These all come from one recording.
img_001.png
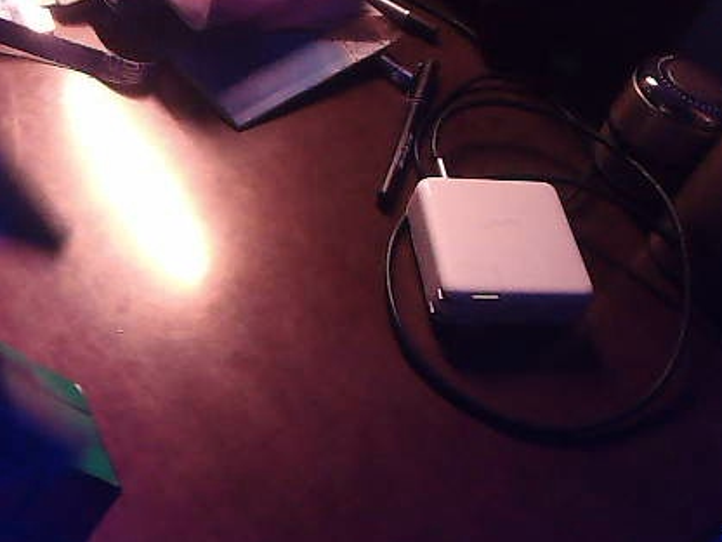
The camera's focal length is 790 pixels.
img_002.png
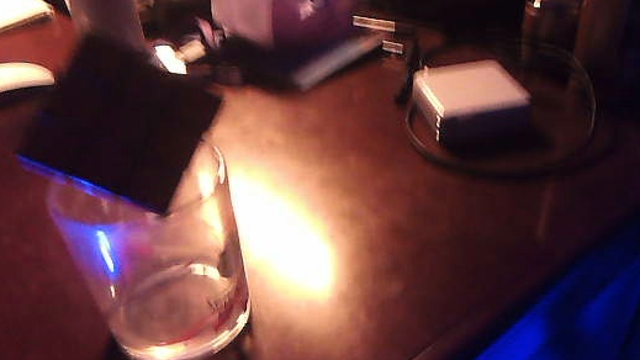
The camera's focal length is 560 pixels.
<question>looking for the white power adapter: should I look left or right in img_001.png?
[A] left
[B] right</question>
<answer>[B] right</answer>
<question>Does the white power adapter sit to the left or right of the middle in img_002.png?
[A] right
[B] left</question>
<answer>[A] right</answer>
